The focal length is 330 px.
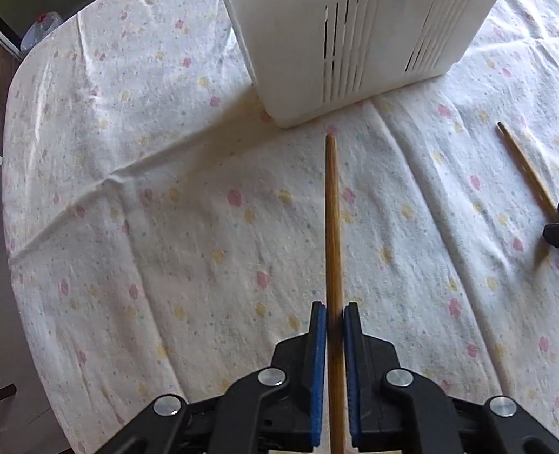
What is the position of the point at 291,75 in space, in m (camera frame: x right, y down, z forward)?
(0.004, -0.070, 0.144)

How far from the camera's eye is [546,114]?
0.178 m

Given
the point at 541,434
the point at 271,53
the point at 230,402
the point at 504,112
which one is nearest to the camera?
the point at 541,434

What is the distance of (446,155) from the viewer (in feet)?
0.595

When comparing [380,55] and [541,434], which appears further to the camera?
[380,55]

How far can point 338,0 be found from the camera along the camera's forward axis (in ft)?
0.333

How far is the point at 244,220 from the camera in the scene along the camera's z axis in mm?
191

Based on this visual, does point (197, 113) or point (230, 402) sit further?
point (197, 113)

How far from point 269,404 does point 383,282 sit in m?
0.119

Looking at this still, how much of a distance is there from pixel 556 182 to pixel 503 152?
1.88 inches

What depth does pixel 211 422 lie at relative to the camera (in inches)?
2.72

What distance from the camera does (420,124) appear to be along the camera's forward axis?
186 mm

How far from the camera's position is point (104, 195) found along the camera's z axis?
0.206 m

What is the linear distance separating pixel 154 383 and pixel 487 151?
0.848 ft

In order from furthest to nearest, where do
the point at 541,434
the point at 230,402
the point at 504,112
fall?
the point at 504,112 → the point at 230,402 → the point at 541,434

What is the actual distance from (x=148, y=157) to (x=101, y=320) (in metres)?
0.111

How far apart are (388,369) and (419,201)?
12.4 cm

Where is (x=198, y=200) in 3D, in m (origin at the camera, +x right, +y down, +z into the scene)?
(-0.049, -0.016, 0.197)

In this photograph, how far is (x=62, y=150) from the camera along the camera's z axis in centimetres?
22.2

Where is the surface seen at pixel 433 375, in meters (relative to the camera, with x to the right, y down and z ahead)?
(0.085, 0.086, 0.161)

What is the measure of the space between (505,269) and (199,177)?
19.5cm

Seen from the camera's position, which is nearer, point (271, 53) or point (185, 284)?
point (271, 53)

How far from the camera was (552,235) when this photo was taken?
154mm
